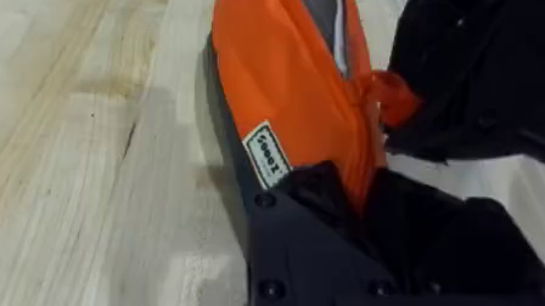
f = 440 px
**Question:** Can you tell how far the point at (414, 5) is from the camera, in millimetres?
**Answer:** ~173 millimetres

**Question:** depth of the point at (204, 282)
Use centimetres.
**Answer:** ~22.6 centimetres

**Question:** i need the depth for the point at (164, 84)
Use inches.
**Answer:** ~12.1 inches

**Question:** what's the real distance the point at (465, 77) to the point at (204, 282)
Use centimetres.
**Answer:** ~15.5 centimetres

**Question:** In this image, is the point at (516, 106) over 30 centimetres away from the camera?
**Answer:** no

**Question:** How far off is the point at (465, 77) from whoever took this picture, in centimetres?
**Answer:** ~14.0 centimetres

